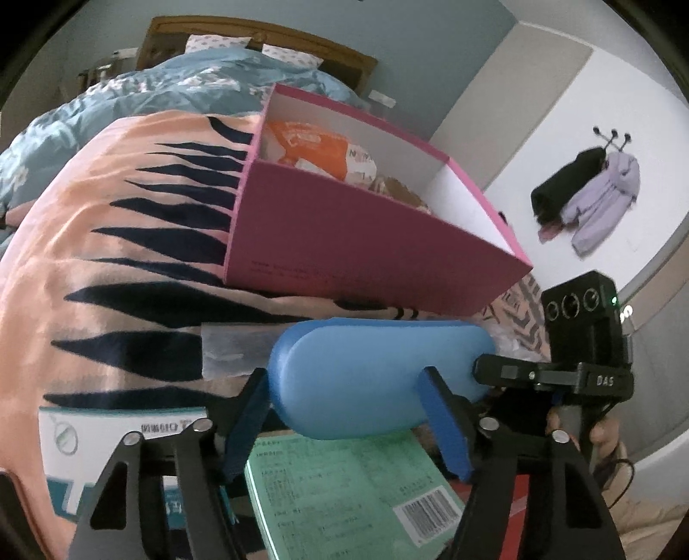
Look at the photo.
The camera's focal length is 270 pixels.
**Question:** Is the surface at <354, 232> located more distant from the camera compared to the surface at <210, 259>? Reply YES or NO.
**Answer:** NO

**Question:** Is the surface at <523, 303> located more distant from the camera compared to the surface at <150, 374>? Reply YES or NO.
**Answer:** YES

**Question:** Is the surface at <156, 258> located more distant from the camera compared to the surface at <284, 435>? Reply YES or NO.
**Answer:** YES

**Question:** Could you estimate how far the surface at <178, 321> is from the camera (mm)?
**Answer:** 152

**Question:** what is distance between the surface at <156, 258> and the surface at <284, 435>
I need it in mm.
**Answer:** 161

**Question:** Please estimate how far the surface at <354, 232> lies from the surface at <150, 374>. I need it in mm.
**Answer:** 157

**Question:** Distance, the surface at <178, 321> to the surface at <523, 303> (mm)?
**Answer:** 546

